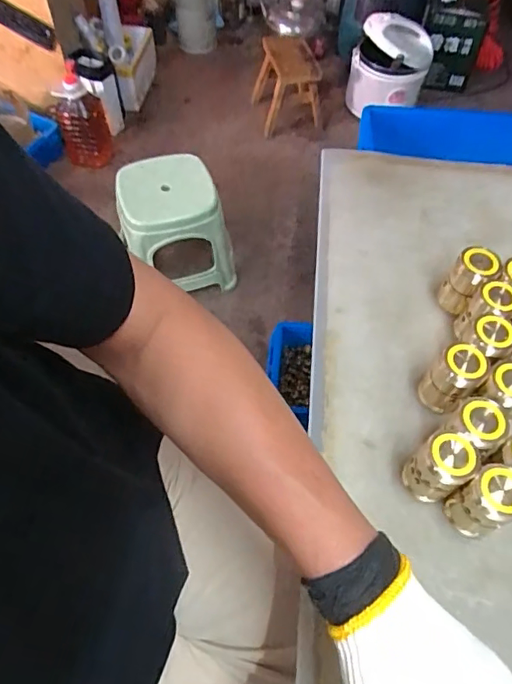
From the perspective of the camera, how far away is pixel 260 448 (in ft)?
1.001

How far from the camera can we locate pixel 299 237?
67.06 inches

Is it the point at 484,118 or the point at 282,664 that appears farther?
the point at 484,118

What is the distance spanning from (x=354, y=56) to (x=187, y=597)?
2.026 metres

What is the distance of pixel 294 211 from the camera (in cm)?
175.1

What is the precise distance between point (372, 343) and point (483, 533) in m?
0.188

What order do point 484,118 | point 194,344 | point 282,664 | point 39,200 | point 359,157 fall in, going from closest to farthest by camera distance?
point 39,200 < point 194,344 < point 282,664 < point 359,157 < point 484,118

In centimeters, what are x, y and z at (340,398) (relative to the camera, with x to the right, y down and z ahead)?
(7.7, 5.1, 45.6)

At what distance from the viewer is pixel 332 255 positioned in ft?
1.800

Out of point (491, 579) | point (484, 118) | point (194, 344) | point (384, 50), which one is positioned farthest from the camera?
point (384, 50)

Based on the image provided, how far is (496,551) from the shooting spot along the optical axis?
38.4cm

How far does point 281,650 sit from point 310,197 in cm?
157.8

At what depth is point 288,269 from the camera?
1.634m

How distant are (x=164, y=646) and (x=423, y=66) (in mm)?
1896

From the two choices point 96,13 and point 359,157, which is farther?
point 96,13

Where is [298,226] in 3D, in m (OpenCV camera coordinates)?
(0.145, -0.395, 1.715)

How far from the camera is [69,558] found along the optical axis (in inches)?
14.41

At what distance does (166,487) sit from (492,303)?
0.343m

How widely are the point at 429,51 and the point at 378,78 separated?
0.616 ft

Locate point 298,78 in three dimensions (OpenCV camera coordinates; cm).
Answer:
(14.4, -89.4, 170.1)

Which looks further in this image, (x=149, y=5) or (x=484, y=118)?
(x=149, y=5)

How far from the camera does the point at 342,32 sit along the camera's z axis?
79.36 inches

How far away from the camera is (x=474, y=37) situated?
1891 millimetres
